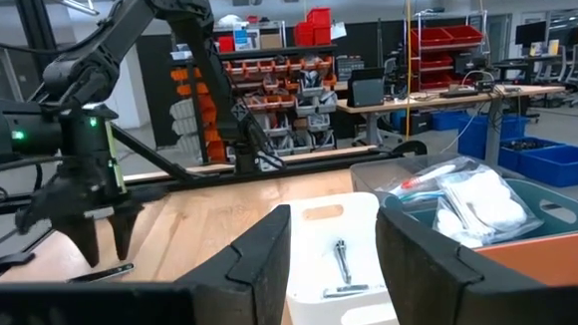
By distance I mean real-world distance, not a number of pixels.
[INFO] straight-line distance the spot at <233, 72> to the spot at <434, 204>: 2488 mm
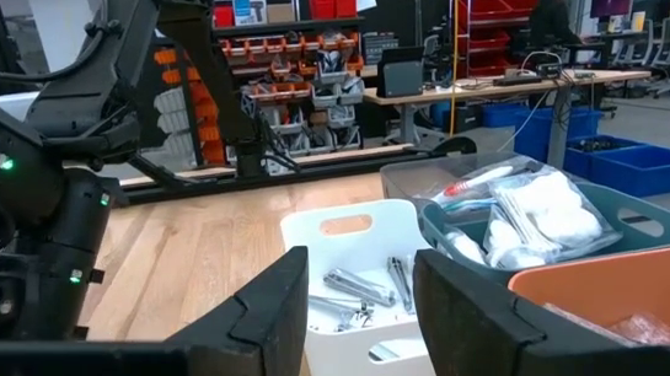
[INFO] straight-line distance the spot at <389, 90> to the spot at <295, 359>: 2660 mm
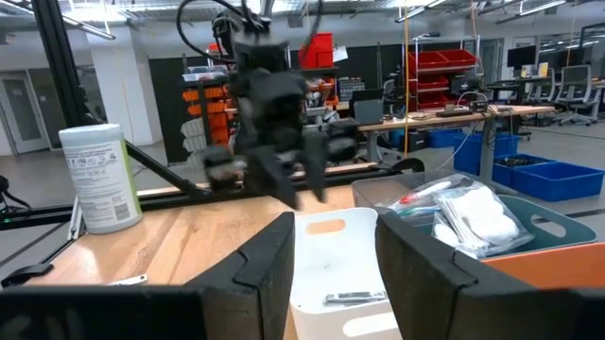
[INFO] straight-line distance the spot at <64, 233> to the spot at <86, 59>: 5859 mm
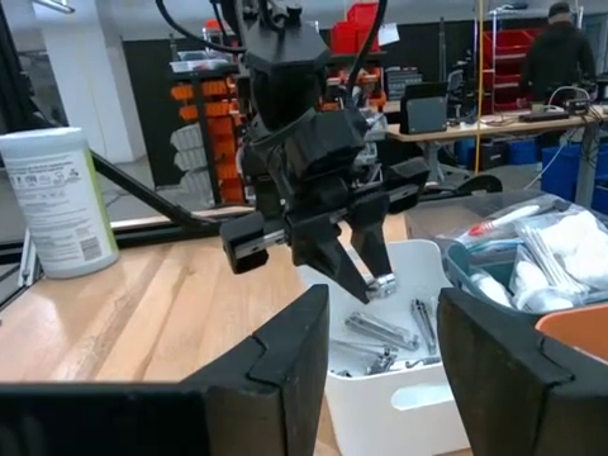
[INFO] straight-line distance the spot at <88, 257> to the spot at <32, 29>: 5668 mm
